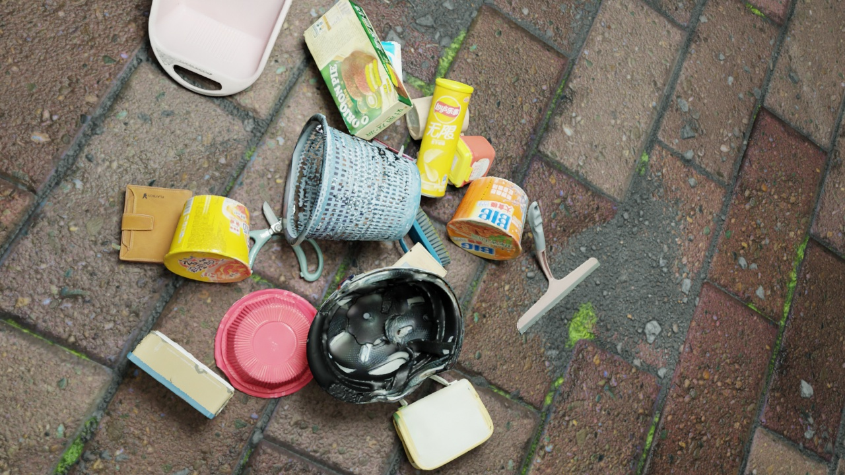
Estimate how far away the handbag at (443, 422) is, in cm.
113.1
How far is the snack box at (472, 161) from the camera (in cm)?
120.0
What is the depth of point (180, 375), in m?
0.96
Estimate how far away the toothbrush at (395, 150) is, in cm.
120.6
